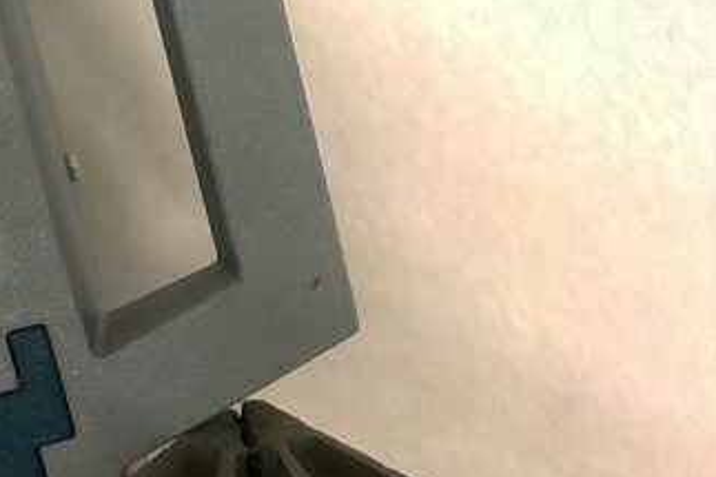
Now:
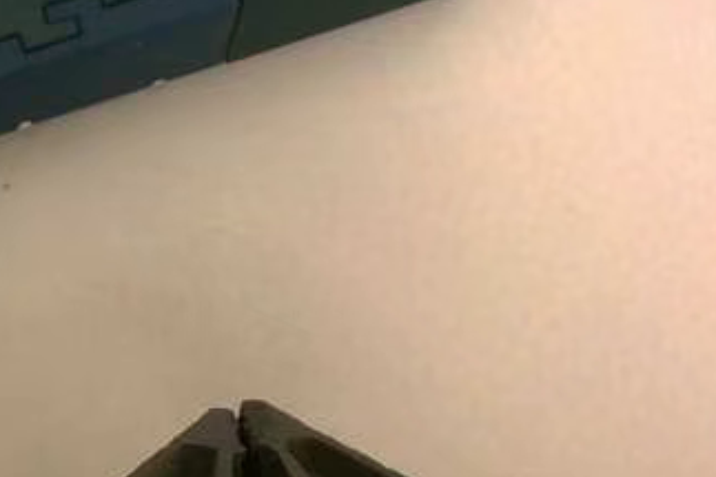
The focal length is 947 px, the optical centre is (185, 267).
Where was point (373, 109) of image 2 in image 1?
out of view
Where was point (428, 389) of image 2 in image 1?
out of view
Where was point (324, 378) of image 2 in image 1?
out of view
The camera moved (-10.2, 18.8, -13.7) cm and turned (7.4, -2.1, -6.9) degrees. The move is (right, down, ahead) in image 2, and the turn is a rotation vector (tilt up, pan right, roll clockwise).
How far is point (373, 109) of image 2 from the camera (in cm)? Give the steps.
Match in image 1: out of view, so can't triangulate
Depth by eye: about 35.2 cm
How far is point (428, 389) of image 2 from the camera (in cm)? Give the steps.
Match in image 1: out of view, so can't triangulate
Depth by eye: about 34.8 cm
